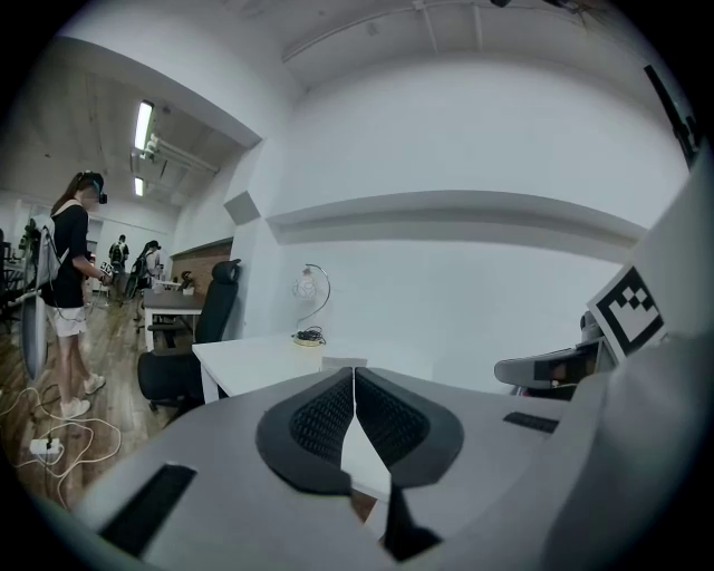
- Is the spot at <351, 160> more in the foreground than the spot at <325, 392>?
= no
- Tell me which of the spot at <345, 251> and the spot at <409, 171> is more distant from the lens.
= spot at <345, 251>
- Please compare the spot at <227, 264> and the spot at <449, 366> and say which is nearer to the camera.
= spot at <449, 366>
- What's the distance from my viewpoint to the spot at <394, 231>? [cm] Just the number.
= 78.6
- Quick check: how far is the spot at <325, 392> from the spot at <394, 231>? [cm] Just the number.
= 80.5
